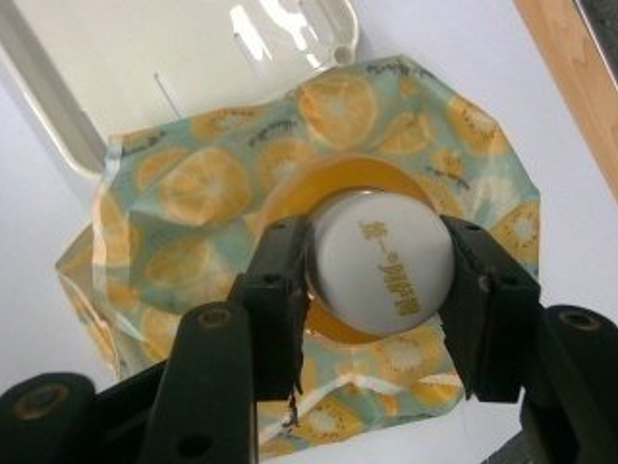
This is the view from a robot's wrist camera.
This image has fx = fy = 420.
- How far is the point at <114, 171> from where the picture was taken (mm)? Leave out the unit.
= 228
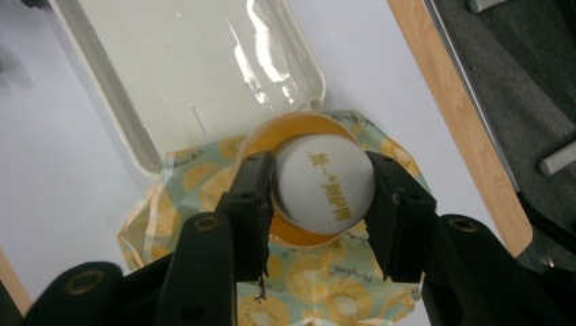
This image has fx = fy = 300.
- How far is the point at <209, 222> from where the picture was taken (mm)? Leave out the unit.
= 72
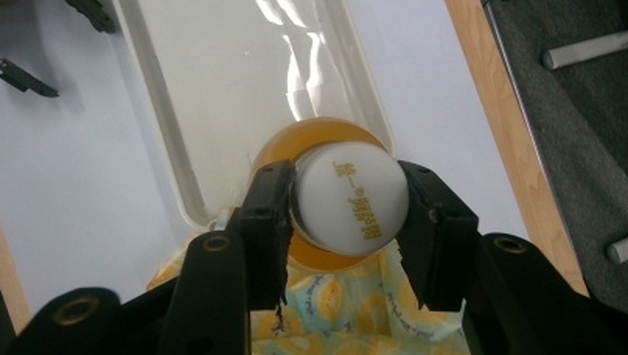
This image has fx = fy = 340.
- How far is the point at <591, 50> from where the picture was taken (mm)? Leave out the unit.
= 1207
